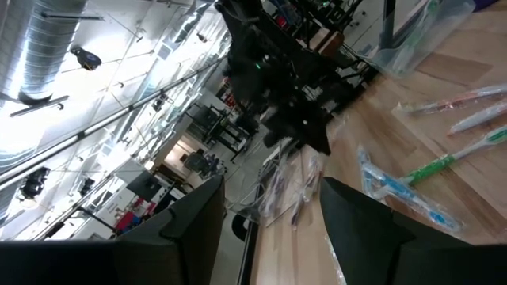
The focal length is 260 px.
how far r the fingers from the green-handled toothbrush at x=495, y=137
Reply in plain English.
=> Straight-line range from the fingertips to the green-handled toothbrush at x=495, y=137: 30.8 centimetres.
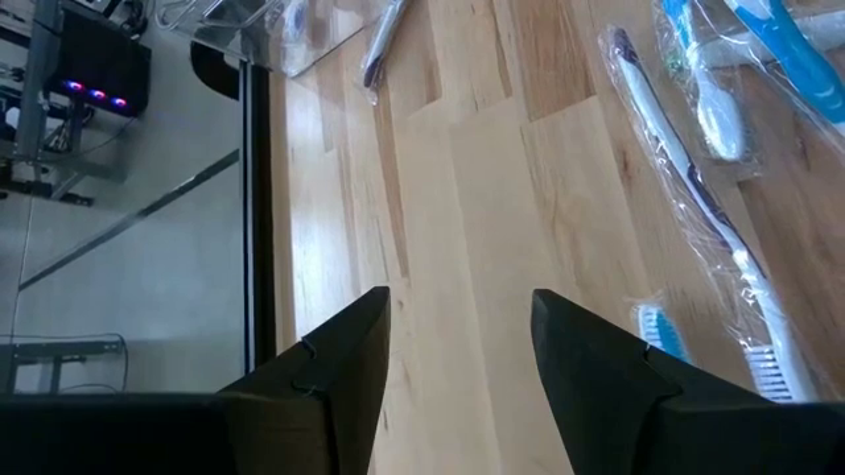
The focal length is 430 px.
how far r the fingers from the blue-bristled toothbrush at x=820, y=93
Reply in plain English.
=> Straight-line range from the fingertips to the blue-bristled toothbrush at x=820, y=93: 16.9 centimetres.
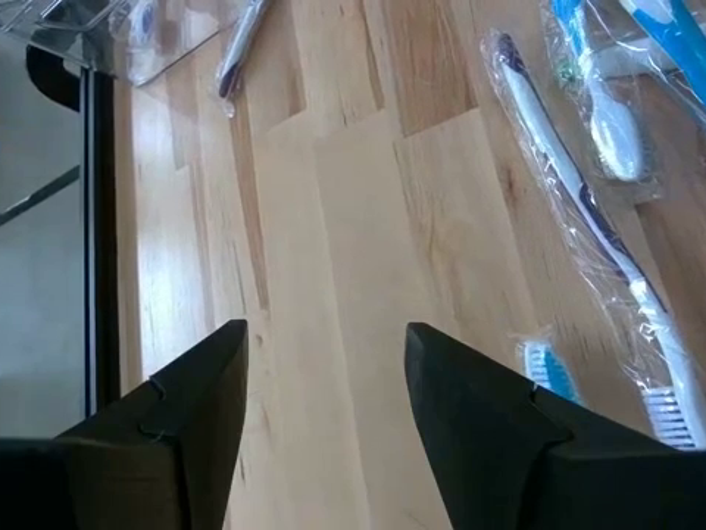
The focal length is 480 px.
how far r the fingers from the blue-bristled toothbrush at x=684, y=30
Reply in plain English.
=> Straight-line range from the fingertips to the blue-bristled toothbrush at x=684, y=30: 17.6 centimetres.
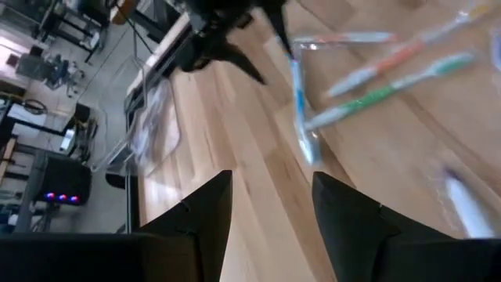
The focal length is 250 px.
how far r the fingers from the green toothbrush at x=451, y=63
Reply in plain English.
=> Straight-line range from the fingertips to the green toothbrush: 25.0 centimetres.
